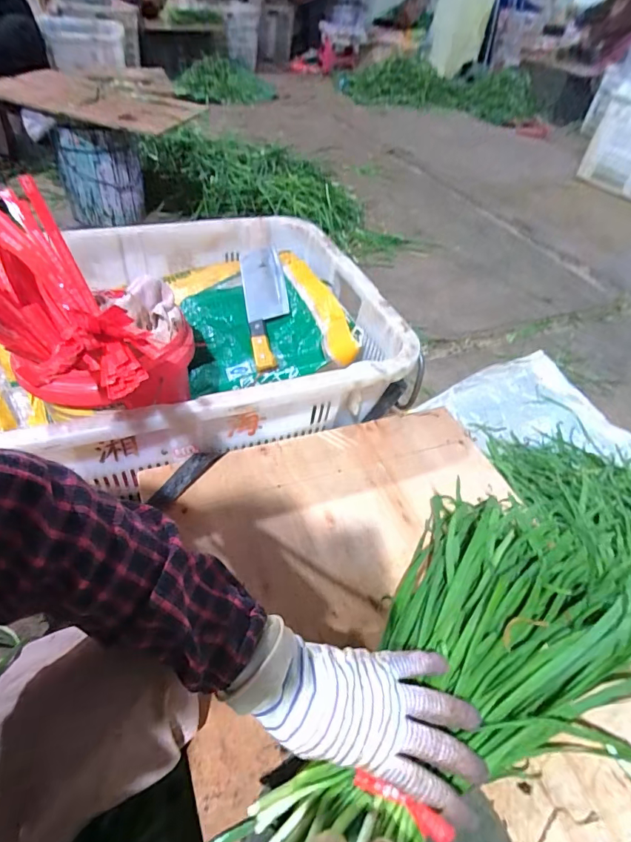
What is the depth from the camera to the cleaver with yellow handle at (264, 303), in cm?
68.8
